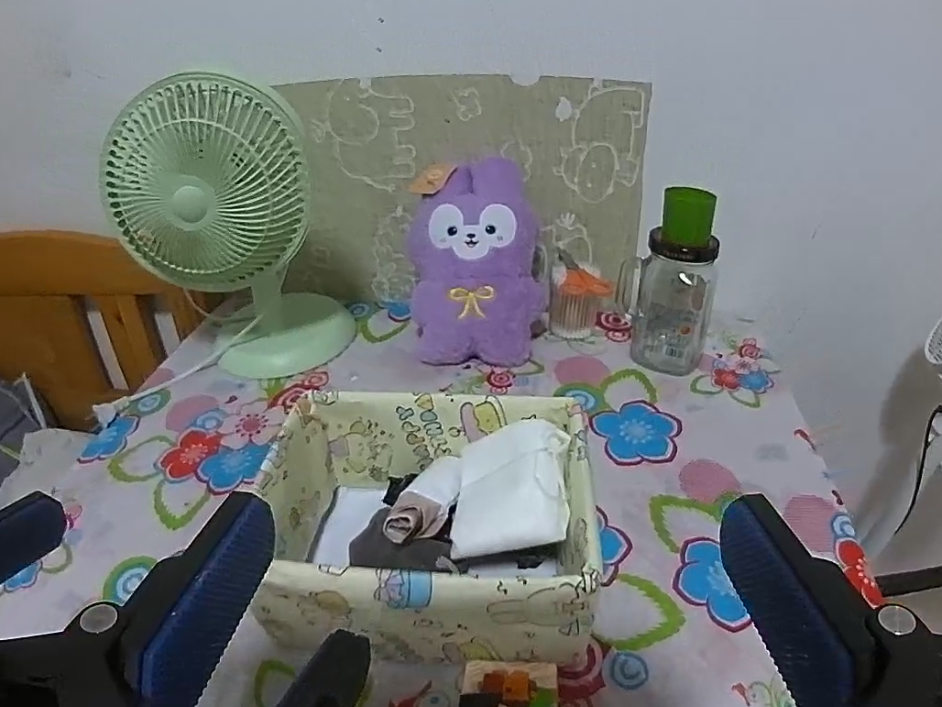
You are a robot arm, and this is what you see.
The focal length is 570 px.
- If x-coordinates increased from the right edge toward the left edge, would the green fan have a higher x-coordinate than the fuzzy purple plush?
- Yes
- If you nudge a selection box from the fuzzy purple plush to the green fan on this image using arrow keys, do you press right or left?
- Left
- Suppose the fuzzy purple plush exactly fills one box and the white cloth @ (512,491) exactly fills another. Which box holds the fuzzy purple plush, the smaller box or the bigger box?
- The bigger box
